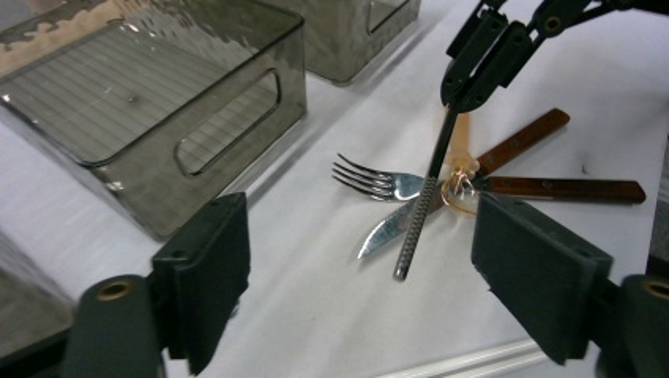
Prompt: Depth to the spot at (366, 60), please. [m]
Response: Approx. 0.308 metres.

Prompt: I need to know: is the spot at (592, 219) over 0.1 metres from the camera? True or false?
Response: True.

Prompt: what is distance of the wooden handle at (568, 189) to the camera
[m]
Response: Approx. 0.221 metres.

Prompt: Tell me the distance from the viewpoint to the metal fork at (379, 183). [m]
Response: Approx. 0.233 metres.

